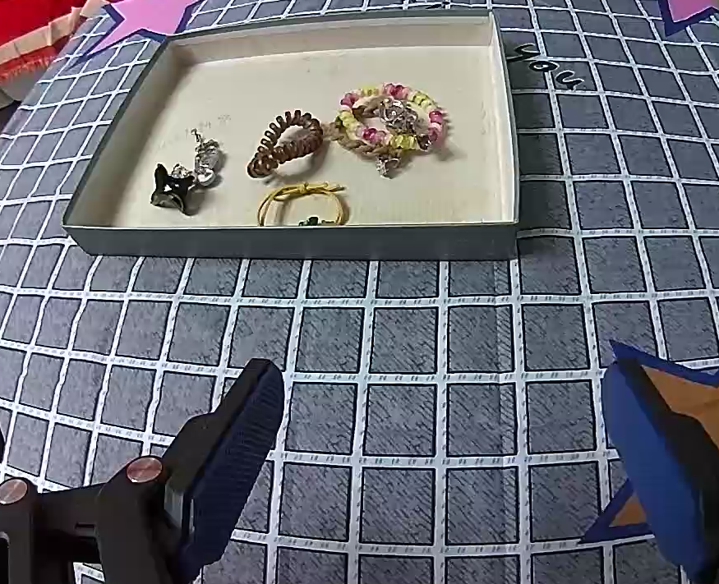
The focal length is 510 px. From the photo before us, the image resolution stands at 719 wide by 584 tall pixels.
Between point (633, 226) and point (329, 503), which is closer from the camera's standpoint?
point (329, 503)

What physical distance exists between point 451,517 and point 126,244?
0.832ft

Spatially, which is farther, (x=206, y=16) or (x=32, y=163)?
(x=206, y=16)

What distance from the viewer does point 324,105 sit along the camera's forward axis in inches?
14.16

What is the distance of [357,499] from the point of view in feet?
0.76

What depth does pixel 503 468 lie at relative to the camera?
225 millimetres

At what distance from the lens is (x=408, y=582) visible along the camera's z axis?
208 mm

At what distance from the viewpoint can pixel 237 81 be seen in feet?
1.29

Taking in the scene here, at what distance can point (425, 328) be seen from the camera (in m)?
0.27

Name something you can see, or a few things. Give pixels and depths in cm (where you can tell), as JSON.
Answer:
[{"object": "yellow elastic band", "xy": [301, 201]}, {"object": "shallow tray", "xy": [299, 242], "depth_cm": 28.1}, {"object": "brown spiral hair tie", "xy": [284, 144]}, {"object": "beaded bracelet", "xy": [391, 119]}]

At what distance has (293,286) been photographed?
0.963ft

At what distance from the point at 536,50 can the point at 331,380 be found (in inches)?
12.14

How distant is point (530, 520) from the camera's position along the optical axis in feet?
0.69

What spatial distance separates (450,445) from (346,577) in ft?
0.27

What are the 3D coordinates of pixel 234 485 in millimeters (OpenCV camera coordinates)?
(-23, 35, 85)

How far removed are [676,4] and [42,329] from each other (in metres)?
0.64

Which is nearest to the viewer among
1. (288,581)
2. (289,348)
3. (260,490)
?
(288,581)

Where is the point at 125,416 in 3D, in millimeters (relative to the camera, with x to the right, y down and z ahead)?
(-139, 74, 269)
